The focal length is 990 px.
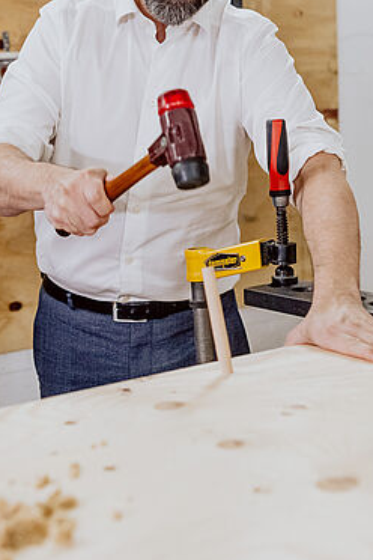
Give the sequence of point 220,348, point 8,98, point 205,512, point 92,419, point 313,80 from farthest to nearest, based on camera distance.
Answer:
1. point 313,80
2. point 8,98
3. point 220,348
4. point 92,419
5. point 205,512

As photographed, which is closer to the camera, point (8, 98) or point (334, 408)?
point (334, 408)

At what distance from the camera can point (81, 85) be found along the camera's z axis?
2040mm

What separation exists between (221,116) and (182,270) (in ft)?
1.12

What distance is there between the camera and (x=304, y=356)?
4.48 feet

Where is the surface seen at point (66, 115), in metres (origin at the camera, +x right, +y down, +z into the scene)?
(-0.25, -0.35, 2.06)

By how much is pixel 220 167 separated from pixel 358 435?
1.13 m

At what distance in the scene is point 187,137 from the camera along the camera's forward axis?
4.42 feet

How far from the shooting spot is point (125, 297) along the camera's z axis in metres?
2.03

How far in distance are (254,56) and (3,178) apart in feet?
2.07

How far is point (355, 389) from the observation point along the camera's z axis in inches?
47.3

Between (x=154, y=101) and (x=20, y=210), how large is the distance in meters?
0.42

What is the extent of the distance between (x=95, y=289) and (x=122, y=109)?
1.24 ft

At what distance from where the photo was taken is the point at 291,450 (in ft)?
3.29

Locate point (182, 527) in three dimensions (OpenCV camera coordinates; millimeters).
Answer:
(-2, 199, 838)

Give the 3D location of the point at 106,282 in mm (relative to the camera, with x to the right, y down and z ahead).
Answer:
(-164, 2, 2037)

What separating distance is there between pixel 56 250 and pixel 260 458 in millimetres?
1171

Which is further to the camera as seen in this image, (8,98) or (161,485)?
(8,98)

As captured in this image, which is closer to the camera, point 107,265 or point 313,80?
point 107,265

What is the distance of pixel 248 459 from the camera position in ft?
3.22

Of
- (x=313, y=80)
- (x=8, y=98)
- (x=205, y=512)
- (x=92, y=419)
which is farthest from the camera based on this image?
(x=313, y=80)

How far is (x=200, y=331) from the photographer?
1585 mm

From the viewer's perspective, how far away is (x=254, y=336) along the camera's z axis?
3.31 meters
